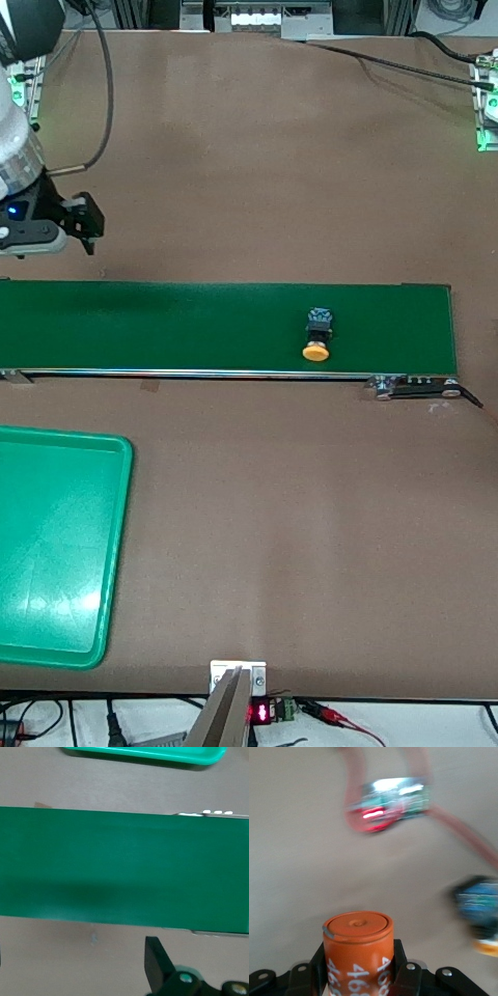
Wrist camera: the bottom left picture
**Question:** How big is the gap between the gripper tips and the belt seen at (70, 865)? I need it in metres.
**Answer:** Distance from the fingertips to the belt seen at (70, 865): 0.169 meters.

